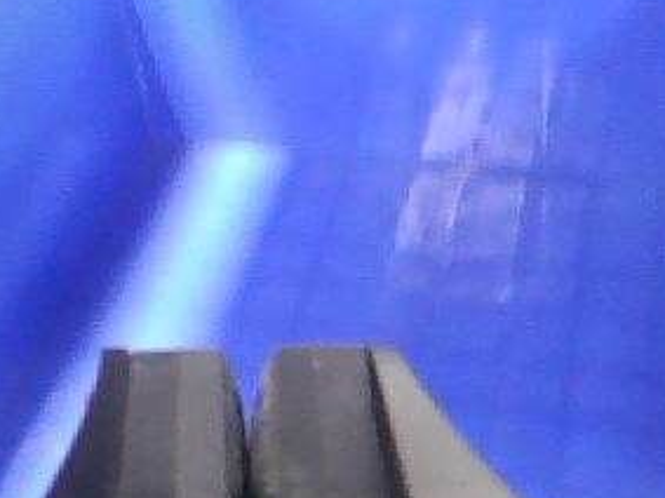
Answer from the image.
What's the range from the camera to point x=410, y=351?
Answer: about 538mm
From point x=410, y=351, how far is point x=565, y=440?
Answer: about 79mm
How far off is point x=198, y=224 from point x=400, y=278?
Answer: about 115mm
